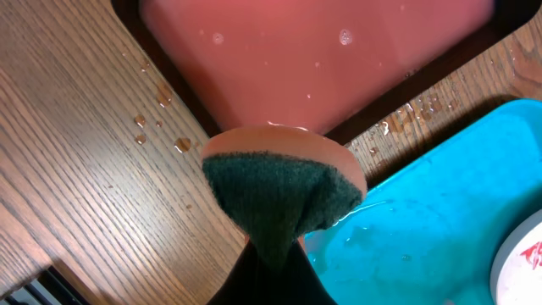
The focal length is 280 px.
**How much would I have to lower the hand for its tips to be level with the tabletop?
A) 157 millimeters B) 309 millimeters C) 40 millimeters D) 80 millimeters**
A

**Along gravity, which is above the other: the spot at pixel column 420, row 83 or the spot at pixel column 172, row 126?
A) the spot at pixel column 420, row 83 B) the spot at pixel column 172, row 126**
A

